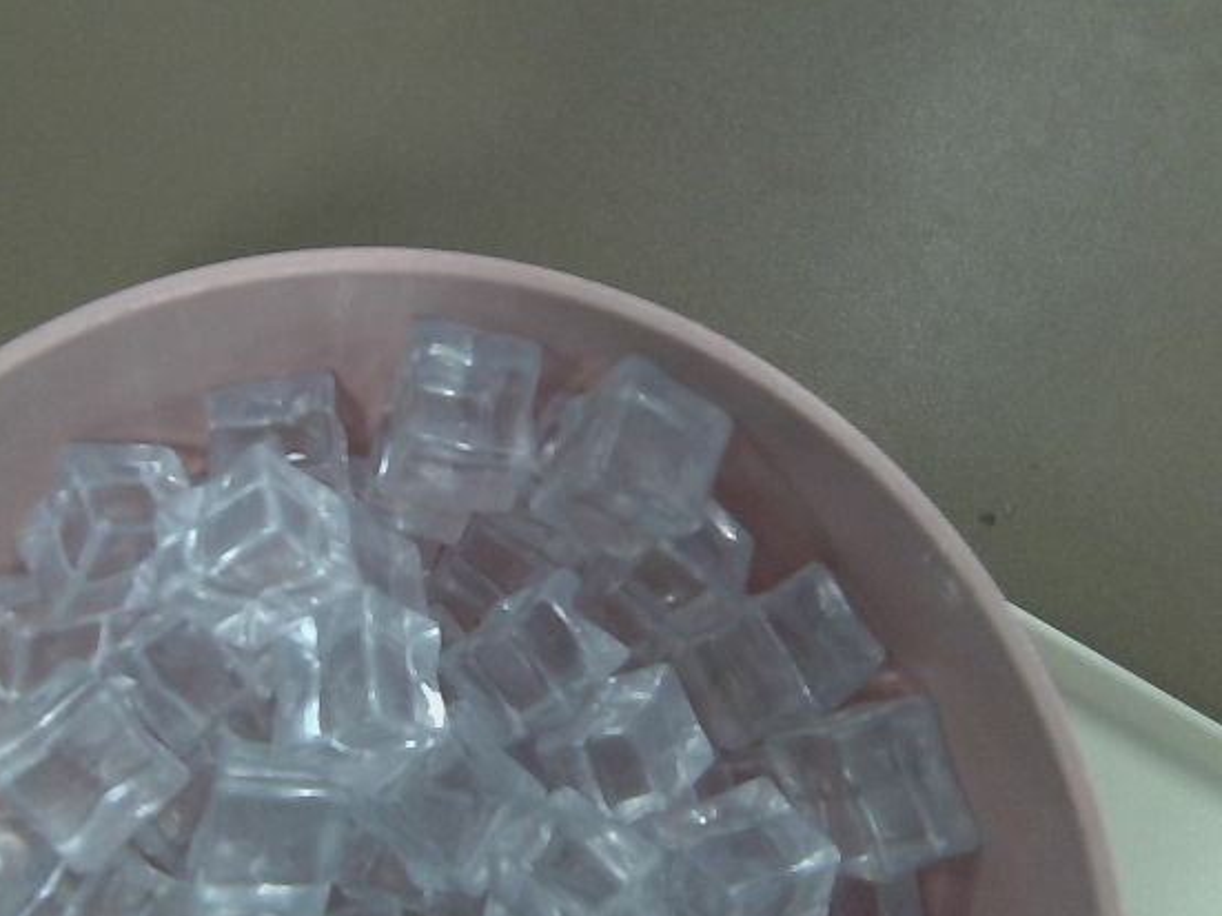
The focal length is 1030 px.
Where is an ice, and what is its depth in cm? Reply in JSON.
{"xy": [870, 772], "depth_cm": 16.2}
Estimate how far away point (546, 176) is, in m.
0.252
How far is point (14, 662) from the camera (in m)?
0.177
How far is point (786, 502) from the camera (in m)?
0.161
